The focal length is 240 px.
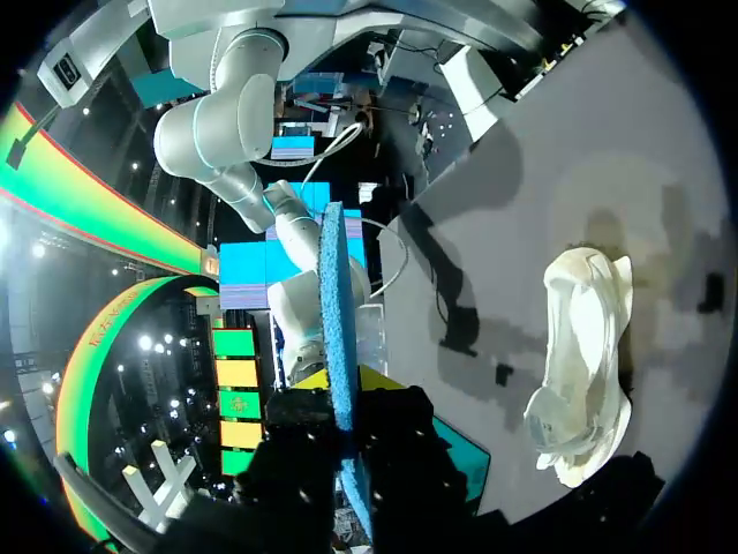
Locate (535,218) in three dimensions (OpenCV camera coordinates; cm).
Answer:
(25.1, -8.3, 27.7)

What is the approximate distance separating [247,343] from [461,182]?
255.82 inches

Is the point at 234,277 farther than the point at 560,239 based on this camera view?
Yes

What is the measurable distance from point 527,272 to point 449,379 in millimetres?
330

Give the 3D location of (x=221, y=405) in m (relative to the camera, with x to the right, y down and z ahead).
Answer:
(-3.729, 3.472, 5.109)

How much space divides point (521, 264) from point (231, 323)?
260.95 inches

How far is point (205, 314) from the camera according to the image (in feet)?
18.104

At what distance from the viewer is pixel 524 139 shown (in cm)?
26.6

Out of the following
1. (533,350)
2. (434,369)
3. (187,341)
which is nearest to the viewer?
(533,350)

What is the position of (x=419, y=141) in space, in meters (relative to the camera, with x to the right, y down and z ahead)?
(0.542, -1.253, 1.976)

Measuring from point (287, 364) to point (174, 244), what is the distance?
5133 mm

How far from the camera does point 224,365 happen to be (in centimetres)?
543.9

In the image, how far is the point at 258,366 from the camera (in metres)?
5.715

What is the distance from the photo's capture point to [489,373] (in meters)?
0.383

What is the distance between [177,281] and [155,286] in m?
0.593

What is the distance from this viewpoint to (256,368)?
223.86 inches

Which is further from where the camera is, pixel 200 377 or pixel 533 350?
pixel 200 377

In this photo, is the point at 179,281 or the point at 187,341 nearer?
the point at 179,281

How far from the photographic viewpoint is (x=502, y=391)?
0.343 m

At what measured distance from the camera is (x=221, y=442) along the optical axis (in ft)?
15.128

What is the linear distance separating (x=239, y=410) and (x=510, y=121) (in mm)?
7153

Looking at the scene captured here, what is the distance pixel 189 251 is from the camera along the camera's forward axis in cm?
443.5

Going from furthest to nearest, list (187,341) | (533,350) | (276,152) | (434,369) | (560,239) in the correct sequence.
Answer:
(187,341), (276,152), (434,369), (533,350), (560,239)
